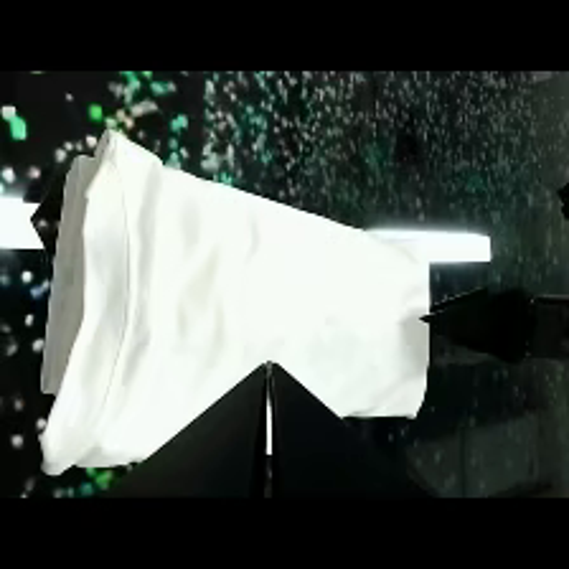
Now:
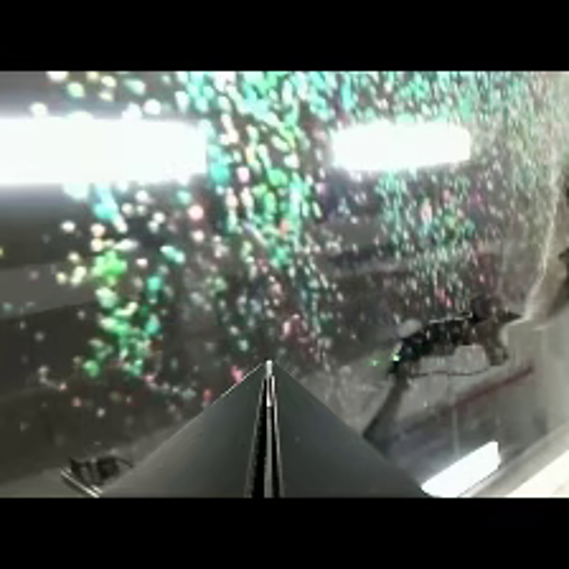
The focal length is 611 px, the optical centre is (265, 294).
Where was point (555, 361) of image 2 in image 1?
out of view
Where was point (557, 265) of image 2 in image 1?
out of view
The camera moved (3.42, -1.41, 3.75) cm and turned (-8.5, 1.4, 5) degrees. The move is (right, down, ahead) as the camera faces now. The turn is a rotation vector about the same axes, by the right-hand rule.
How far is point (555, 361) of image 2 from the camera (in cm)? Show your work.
In image 1: out of view, so can't triangulate
Depth by eye ≈ 73.7 cm
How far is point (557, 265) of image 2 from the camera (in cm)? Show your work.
In image 1: out of view, so can't triangulate
Depth by eye ≈ 73.0 cm
